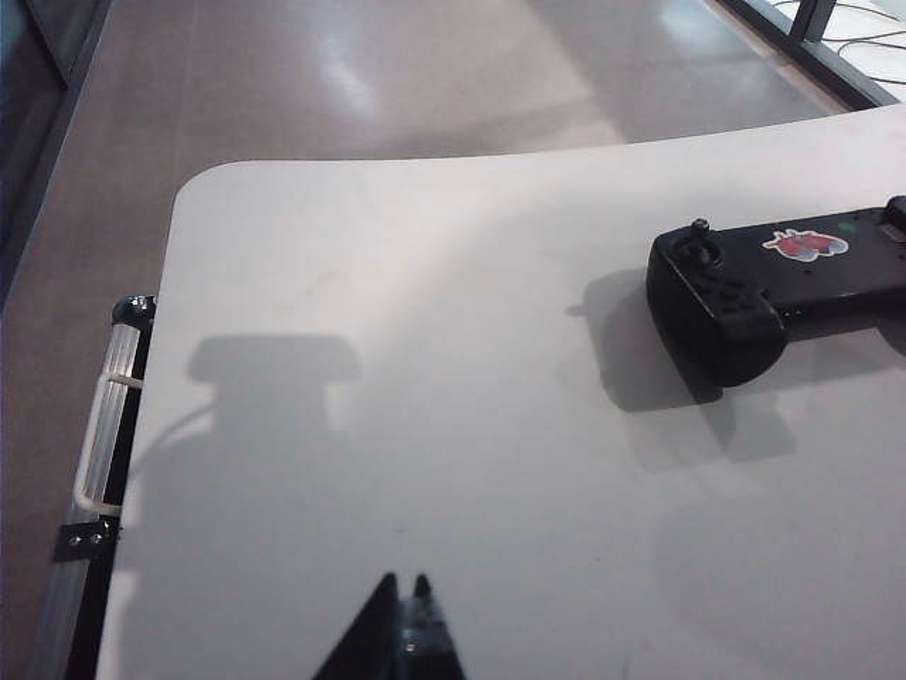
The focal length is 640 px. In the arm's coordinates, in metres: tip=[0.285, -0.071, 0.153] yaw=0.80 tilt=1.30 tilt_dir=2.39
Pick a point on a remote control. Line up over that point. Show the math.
Remote control: pixel (772, 291)
Going straight down, the gripper lands: below the image
Gap right in the image ≈ 0.175 m
Gap up in the image ≈ 0.246 m
Image right, in the arm's axes = (cos(yaw), sin(yaw)) = (cos(0.80), sin(0.80)) = (0.697, 0.717)
Image up, in the arm's axes = (-sin(yaw), cos(yaw)) = (-0.717, 0.697)
Move = gap right · image right + gap up · image up = 0.175 · (0.697, 0.717) + 0.246 · (-0.717, 0.697) = (-0.054, 0.297) m
Goal = tip + move = (0.285, -0.071) + (-0.054, 0.297) = (0.231, 0.226) m
Distance to move = √((-0.054)² + 0.297²) = 0.302 m
Lined up before moving (within 0.02 m)? 0.302 ≥ 0.02, so no
